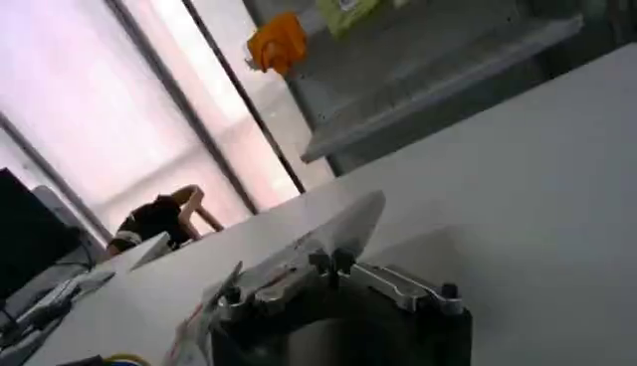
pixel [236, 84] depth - 1007 mm
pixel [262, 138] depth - 1843 mm
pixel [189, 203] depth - 1613 mm
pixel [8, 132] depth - 2150 mm
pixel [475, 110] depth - 1339 mm
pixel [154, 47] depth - 1727 mm
